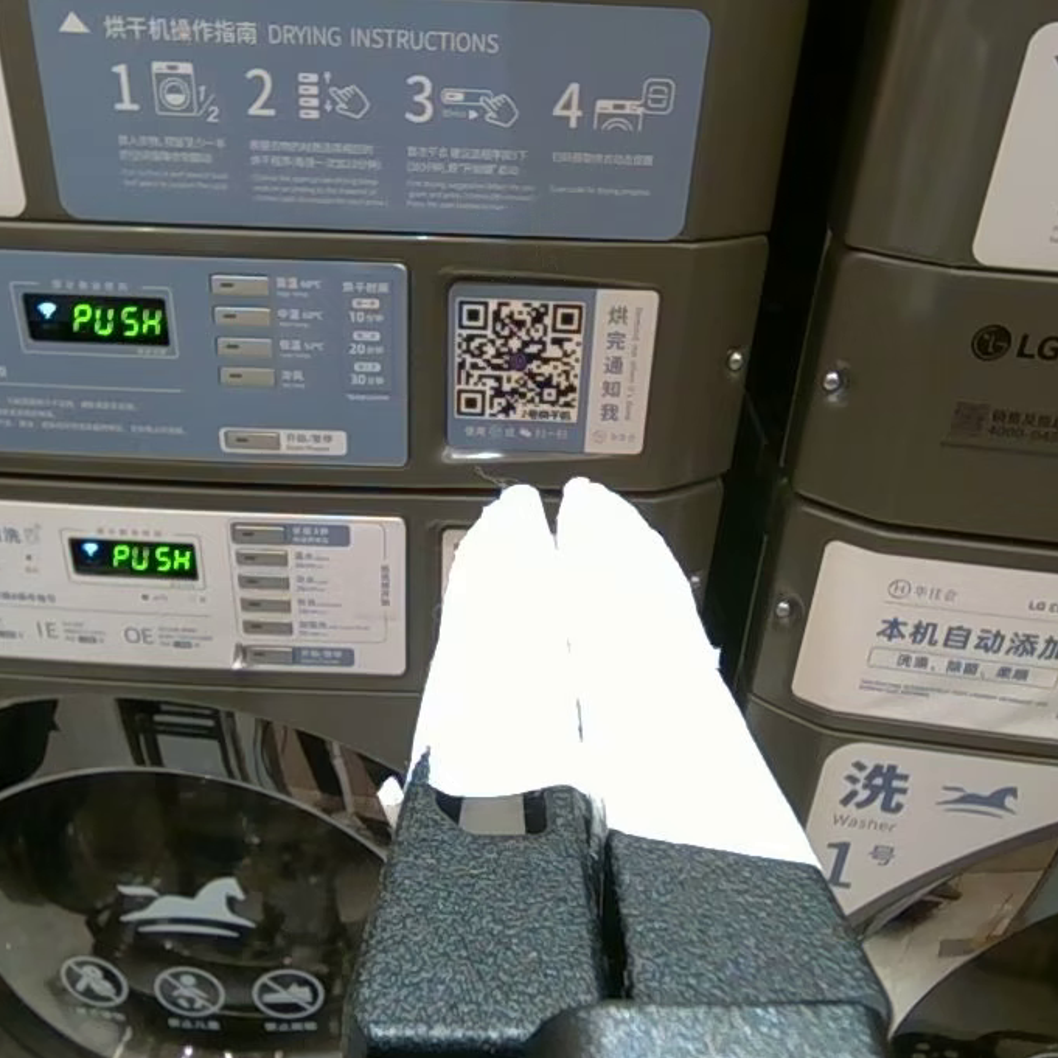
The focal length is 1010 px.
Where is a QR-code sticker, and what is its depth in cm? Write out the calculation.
Position in the image: (544, 370)
Edge pixels: (448, 370), (648, 379)
Span in pixels = √((648 − 448)² + (379 − 370)²) = 200 px
Actual span ≈ 9.9 cm
Depth = focal length × actual span / span in pixels = 1010 × 9.9 / 200 = 50.0 cm
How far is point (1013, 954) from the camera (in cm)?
66.1
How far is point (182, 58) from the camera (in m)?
0.423
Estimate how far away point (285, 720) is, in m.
0.607
